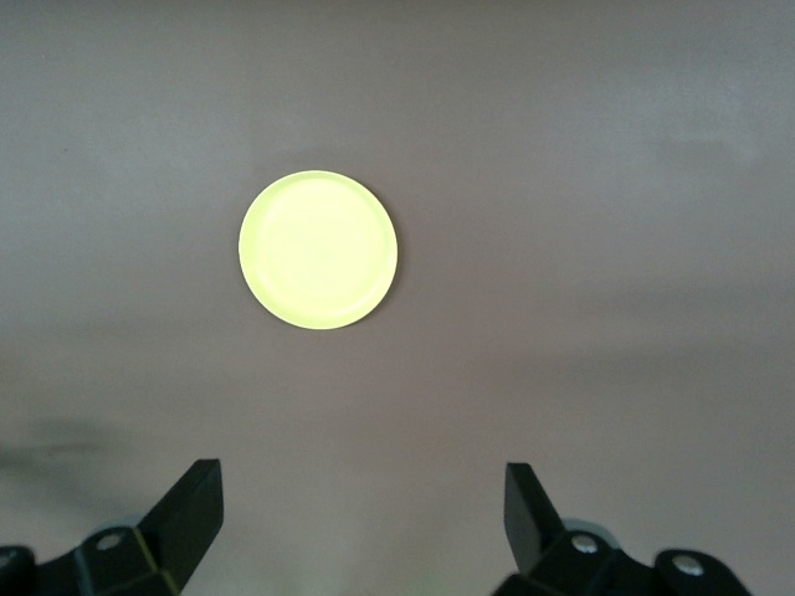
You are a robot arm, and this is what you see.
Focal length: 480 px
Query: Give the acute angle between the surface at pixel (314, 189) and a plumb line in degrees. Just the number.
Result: 82
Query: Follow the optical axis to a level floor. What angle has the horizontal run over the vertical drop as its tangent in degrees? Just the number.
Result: 11
